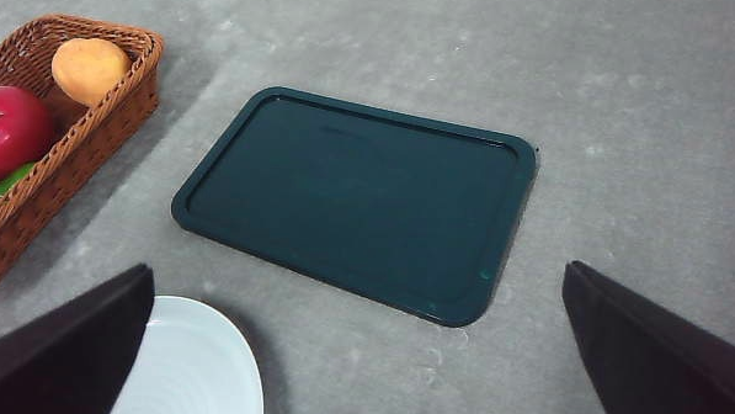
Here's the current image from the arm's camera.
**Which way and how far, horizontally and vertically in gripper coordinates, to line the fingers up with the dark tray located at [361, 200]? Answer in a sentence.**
The gripper should go 2 millimetres right and 123 millimetres down.

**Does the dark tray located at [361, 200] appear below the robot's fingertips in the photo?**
No.

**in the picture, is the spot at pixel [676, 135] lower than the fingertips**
No.

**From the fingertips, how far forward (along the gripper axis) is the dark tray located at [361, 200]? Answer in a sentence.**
I'd say 284 millimetres.

